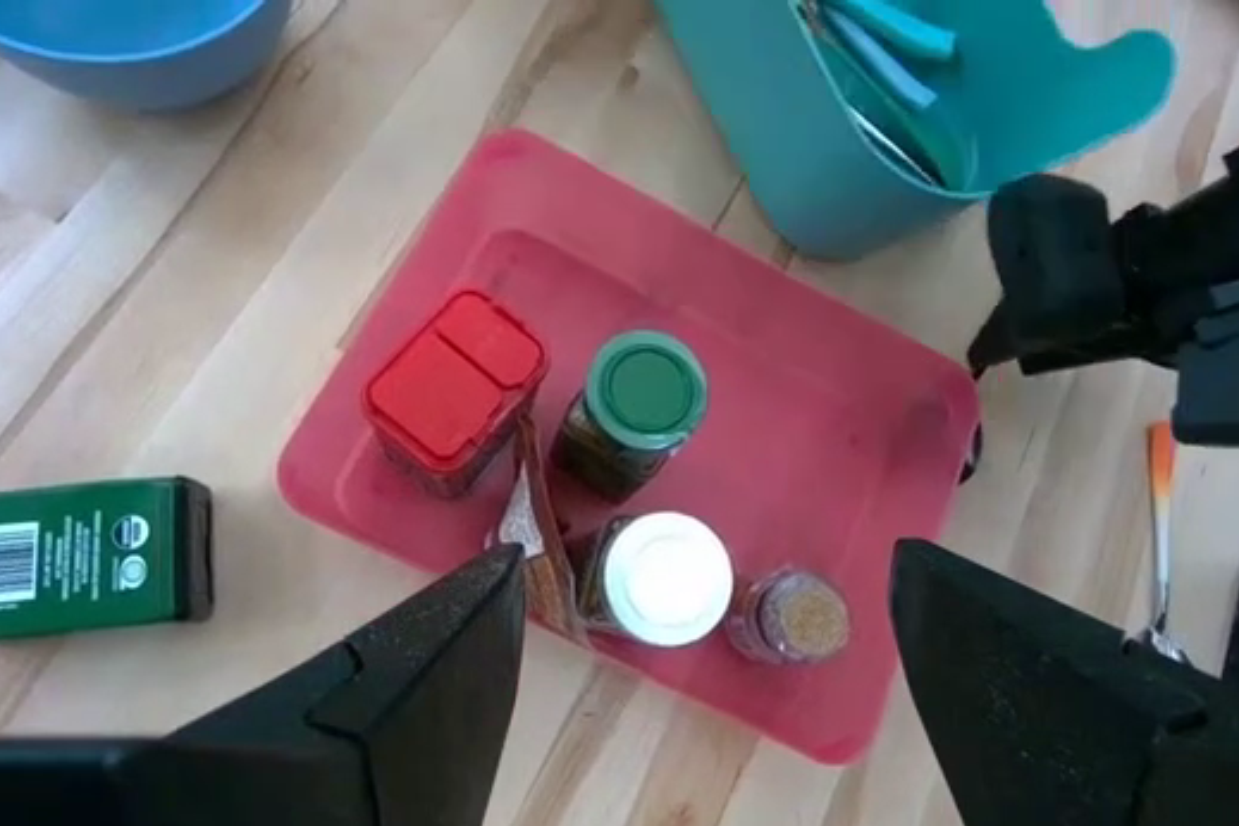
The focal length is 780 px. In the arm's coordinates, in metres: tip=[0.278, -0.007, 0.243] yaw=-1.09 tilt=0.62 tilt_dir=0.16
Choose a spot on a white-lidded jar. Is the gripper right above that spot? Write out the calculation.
White-lidded jar: at (664, 581)
Going straight down, the gripper lands at: (578, 599)
Offset right in the picture: about 0.031 m
Offset up in the picture: about 0.007 m
Picture right, in the arm's axes = (cos(yaw), sin(yaw)) = (cos(-1.09), sin(-1.09)) = (0.462, -0.887)
Picture up, in the arm's axes = (-sin(yaw), cos(yaw)) = (0.887, 0.462)
Move = offset right * picture right + offset up * picture up = 0.031 * (0.462, -0.887) + 0.007 * (0.887, 0.462) = (0.021, -0.024) m
Goal = tip + move = (0.278, -0.007) + (0.021, -0.024) = (0.299, -0.031) m
Length of the move = sqrt(0.021^2 + (-0.024)^2) = 0.032 m
Lined up (within 0.02 m)? 0.032 >= 0.02, so no
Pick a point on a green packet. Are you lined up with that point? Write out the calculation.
Green packet: at (77, 562)
Going straight down, the gripper lands at: (578, 599)
Offset right in the picture: about -0.180 m
Offset up in the picture: about 0.015 m
Picture right, in the arm's axes = (cos(yaw), sin(yaw)) = (cos(-1.09), sin(-1.09)) = (0.462, -0.887)
Picture up, in the arm's axes = (-sin(yaw), cos(yaw)) = (0.887, 0.462)
Move = offset right * picture right + offset up * picture up = -0.180 * (0.462, -0.887) + 0.015 * (0.887, 0.462) = (-0.070, 0.167) m
Goal = tip + move = (0.278, -0.007) + (-0.070, 0.167) = (0.208, 0.160) m
Length of the move = sqrt((-0.070)^2 + 0.167^2) = 0.181 m
Lined up (within 0.02 m)? 0.181 >= 0.02, so no
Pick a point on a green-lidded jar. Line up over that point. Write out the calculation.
Green-lidded jar: at (640, 399)
Going straight down, the gripper lands at: (578, 599)
Offset right in the picture: about 0.023 m
Offset up in the picture: about 0.069 m
Picture right, in the arm's axes = (cos(yaw), sin(yaw)) = (cos(-1.09), sin(-1.09)) = (0.462, -0.887)
Picture up, in the arm's axes = (-sin(yaw), cos(yaw)) = (0.887, 0.462)
Move = offset right * picture right + offset up * picture up = 0.023 * (0.462, -0.887) + 0.069 * (0.887, 0.462) = (0.072, 0.011) m
Goal = tip + move = (0.278, -0.007) + (0.072, 0.011) = (0.350, 0.004) m
Length of the move = sqrt(0.072^2 + 0.011^2) = 0.073 m
Lined up to begin with (within 0.02 m)? 0.073 >= 0.02, so no
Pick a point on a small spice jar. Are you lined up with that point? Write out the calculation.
Small spice jar: at (791, 614)
Going straight down, the gripper lands at: (578, 599)
Offset right in the picture: about 0.097 m
Offset up in the picture: about -0.004 m
Picture right, in the arm's axes = (cos(yaw), sin(yaw)) = (cos(-1.09), sin(-1.09)) = (0.462, -0.887)
Picture up, in the arm's axes = (-sin(yaw), cos(yaw)) = (0.887, 0.462)
Move = offset right * picture right + offset up * picture up = 0.097 * (0.462, -0.887) + (-0.004) * (0.887, 0.462) = (0.041, -0.088) m
Goal = tip + move = (0.278, -0.007) + (0.041, -0.088) = (0.319, -0.095) m
Length of the move = sqrt(0.041^2 + (-0.088)^2) = 0.097 m
Lined up (within 0.02 m)? 0.097 >= 0.02, so no
